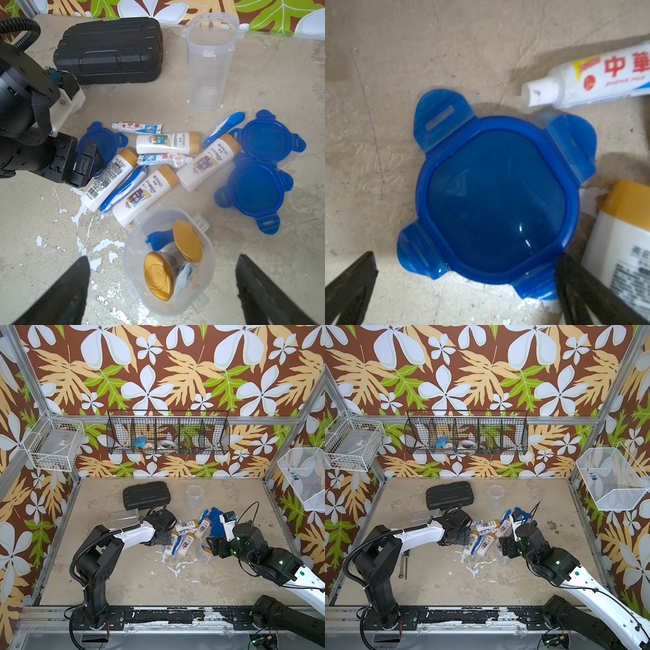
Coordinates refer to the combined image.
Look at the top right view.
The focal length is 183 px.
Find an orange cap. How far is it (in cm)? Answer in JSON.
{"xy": [645, 225], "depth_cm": 8.3}
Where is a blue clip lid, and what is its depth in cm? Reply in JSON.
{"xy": [496, 202], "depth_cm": 10.0}
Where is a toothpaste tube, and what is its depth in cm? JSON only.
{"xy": [629, 74], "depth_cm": 8.4}
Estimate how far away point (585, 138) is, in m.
0.096
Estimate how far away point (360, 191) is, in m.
0.111
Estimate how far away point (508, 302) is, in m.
0.112
